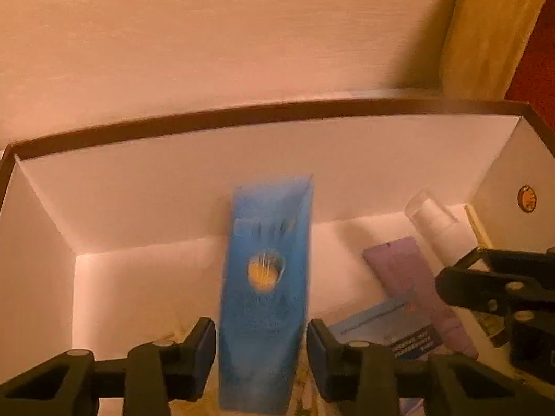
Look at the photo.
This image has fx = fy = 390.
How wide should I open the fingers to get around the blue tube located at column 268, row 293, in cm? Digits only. 3.6
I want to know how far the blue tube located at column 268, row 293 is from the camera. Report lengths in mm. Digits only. 161
